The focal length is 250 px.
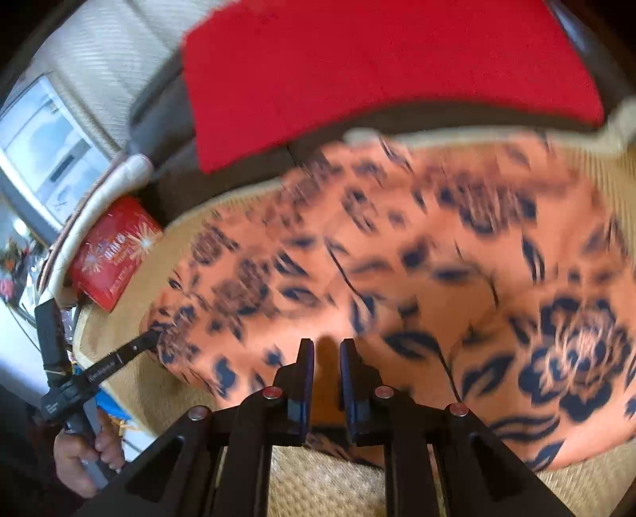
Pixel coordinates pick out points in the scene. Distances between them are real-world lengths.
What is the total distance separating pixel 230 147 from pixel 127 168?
0.33 meters

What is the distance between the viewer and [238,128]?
1.503 feet

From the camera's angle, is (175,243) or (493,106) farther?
(175,243)

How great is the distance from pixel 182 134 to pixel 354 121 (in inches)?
19.87

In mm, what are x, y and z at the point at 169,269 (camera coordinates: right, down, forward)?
(-312, -17, 430)

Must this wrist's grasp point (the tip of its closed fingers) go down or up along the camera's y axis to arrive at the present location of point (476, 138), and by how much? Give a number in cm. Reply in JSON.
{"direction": "up", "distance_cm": 25.0}

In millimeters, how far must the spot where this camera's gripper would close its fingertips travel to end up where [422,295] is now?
62

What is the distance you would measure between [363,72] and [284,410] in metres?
0.48

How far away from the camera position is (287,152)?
1.552ft

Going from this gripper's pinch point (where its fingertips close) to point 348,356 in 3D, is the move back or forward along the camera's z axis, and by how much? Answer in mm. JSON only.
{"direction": "back", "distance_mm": 26}

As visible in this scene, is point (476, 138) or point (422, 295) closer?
point (422, 295)

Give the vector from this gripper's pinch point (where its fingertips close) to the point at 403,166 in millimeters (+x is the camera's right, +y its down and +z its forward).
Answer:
(74, -141, 78)

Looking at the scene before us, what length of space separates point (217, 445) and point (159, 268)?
0.53 meters

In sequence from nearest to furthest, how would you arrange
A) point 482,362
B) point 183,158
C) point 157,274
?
point 482,362, point 157,274, point 183,158

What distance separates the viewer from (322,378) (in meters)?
0.12

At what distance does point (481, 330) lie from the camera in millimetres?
109

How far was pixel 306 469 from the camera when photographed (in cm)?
13.8

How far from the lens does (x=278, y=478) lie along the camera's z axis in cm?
14.0

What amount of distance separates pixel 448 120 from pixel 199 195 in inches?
24.36

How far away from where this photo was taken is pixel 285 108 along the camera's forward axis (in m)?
0.41

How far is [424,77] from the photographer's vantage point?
28.5 centimetres

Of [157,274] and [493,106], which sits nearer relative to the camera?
[493,106]

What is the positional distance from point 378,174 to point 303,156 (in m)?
0.31

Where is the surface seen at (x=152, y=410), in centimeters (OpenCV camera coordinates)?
(-22.5, 17.4, 23.2)

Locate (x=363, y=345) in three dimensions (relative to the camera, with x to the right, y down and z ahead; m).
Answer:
(0.022, 0.037, 0.130)

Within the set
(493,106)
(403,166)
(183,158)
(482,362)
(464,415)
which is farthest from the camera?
(183,158)

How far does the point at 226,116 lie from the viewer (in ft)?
1.48
